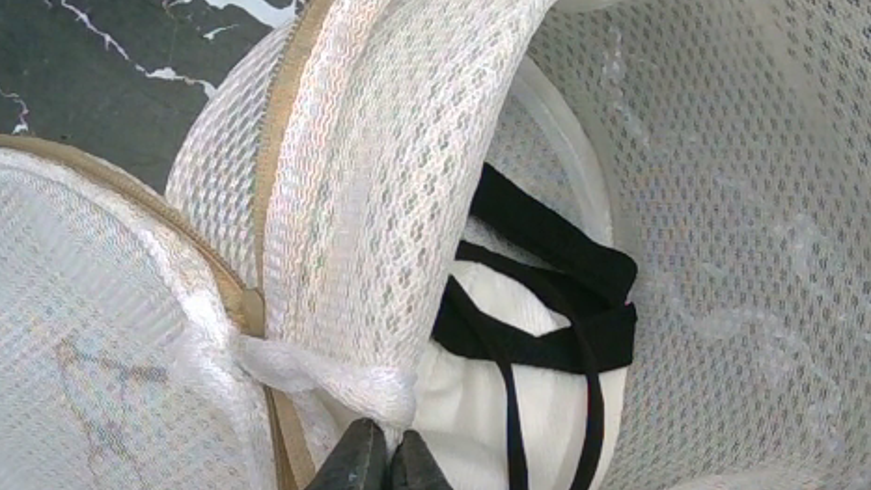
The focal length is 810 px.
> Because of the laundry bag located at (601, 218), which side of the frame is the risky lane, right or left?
Right.
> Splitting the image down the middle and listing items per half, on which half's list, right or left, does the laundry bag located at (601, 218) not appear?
Left.
